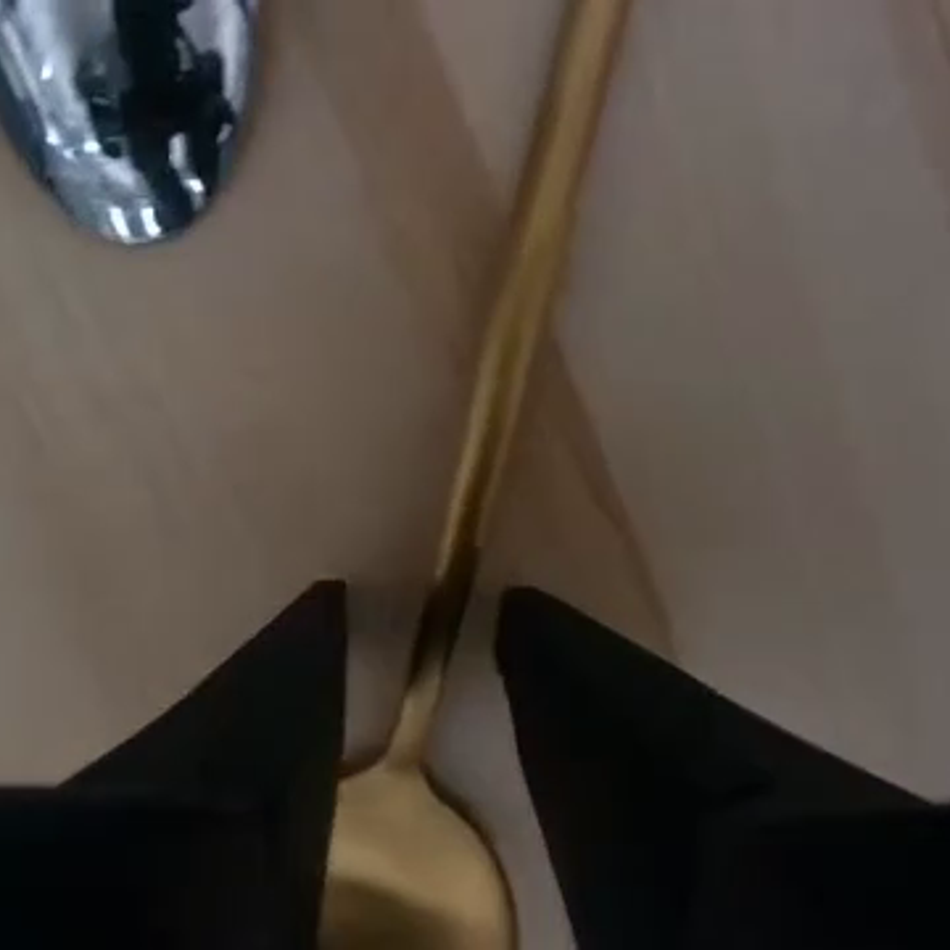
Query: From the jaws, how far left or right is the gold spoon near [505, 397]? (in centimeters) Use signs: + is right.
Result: 0.5
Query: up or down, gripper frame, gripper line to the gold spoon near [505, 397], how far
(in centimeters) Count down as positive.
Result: -3.2
